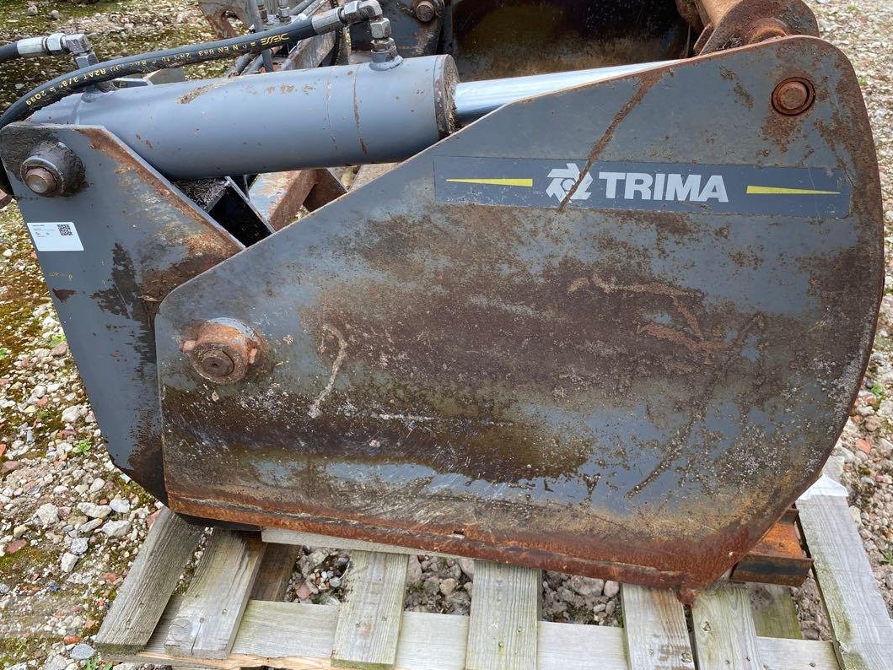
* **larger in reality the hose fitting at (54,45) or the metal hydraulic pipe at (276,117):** The metal hydraulic pipe
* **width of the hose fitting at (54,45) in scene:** 2.3 centimeters
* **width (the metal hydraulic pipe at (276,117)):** 10.0 centimeters
